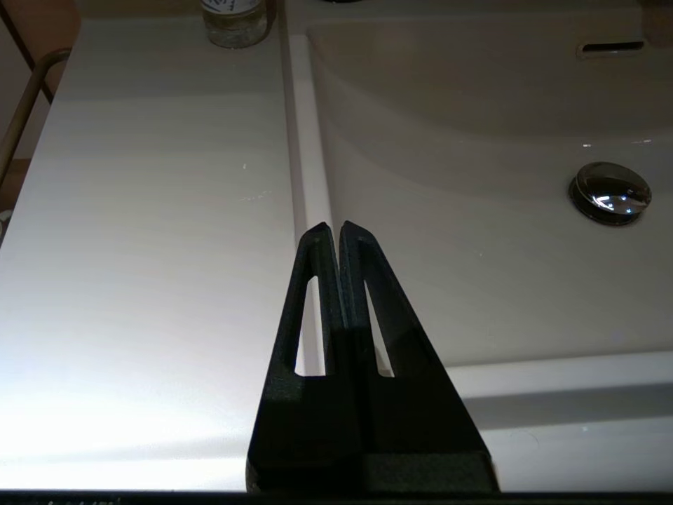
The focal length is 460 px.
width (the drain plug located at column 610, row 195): 0.066 m
